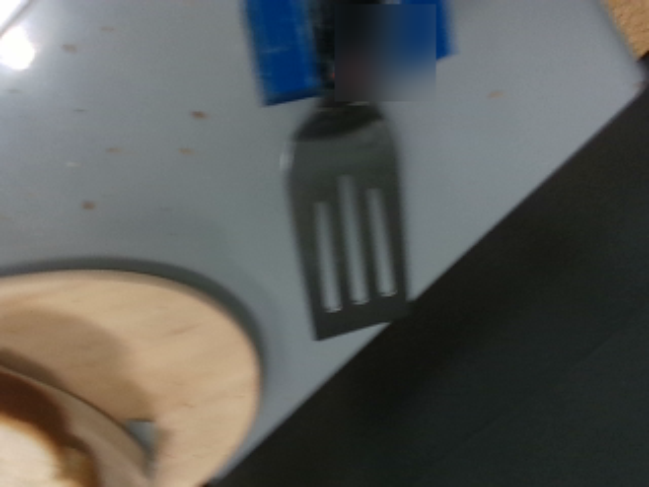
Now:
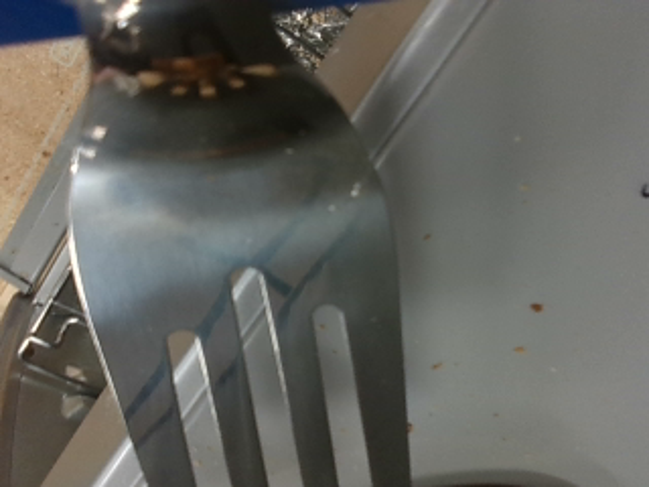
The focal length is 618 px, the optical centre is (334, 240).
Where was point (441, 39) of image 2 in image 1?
out of view
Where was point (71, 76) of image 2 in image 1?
out of view
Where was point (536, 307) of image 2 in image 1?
[194, 115]
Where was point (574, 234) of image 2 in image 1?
[222, 56]
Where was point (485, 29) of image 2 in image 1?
out of view
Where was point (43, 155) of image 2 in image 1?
out of view
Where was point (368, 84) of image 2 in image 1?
out of view
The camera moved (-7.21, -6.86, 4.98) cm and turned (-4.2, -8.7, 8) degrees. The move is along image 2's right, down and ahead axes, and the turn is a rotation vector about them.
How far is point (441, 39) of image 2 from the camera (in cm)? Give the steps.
In image 1: out of view, so can't triangulate
Depth by eye: about 12.4 cm
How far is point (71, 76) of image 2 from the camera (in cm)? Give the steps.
In image 1: out of view, so can't triangulate
Depth by eye: about 34.7 cm
